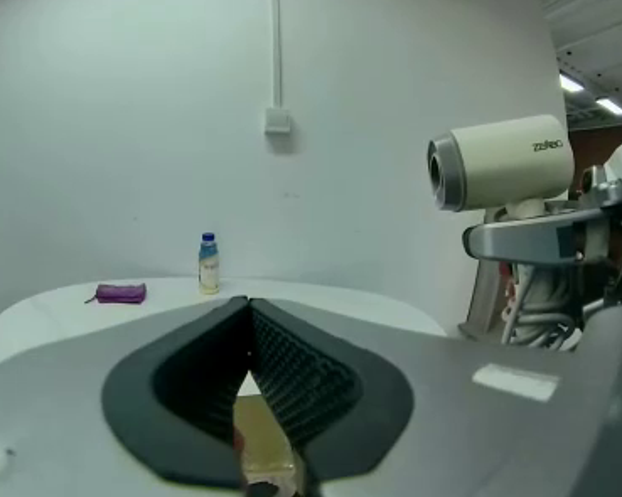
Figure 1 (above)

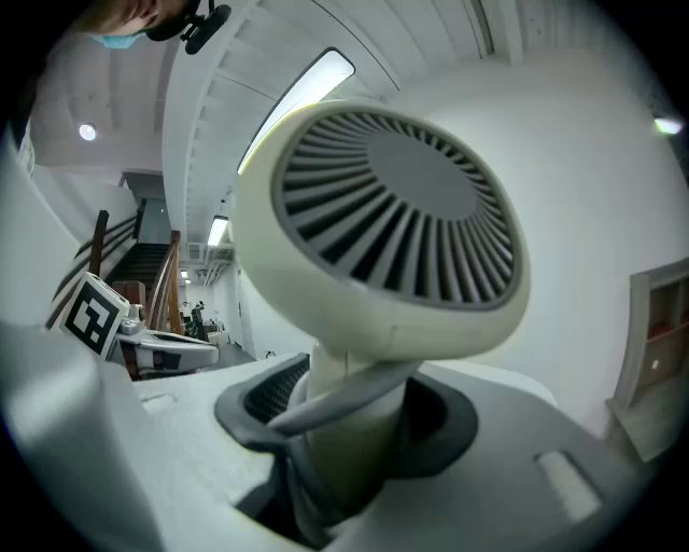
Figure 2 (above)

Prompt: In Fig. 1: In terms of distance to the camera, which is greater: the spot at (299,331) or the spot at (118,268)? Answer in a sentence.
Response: Of the spot at (299,331) and the spot at (118,268), the more remote from the camera is the spot at (118,268).

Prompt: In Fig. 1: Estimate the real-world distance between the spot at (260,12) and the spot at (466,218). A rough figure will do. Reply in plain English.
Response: Straight-line distance, the spot at (260,12) to the spot at (466,218): 132 centimetres.

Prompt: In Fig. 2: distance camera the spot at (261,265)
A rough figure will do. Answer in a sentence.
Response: The distance from the camera to the spot at (261,265) comes out to 5 centimetres.

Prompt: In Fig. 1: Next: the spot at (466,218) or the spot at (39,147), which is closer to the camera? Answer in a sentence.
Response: Between the spot at (466,218) and the spot at (39,147), the one closer to the camera is the spot at (39,147).

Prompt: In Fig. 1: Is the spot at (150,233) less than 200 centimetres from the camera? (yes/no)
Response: Yes.

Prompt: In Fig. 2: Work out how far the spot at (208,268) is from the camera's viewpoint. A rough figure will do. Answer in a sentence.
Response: The camera sees the spot at (208,268) at a depth of 402 centimetres.

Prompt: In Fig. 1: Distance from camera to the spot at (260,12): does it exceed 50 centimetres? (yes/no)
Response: Yes.

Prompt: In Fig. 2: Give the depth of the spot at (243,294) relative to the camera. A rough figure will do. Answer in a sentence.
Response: The camera depth at the spot at (243,294) is 324 centimetres.

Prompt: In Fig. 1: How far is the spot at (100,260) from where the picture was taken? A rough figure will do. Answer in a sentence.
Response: The picture puts the spot at (100,260) at a depth of 83 centimetres.

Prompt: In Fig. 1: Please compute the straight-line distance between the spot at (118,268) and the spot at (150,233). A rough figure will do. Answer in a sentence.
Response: Measured in 3D, the distance from the spot at (118,268) to the spot at (150,233) is 22 centimetres.

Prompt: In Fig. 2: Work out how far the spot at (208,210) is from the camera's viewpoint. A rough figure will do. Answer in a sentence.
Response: From where the picture was taken, the spot at (208,210) is about 214 centimetres away.

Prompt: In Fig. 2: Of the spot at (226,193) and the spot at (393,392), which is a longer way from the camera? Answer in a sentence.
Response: Comparing the spot at (393,392) and the spot at (226,193), the more distant object is the spot at (226,193).

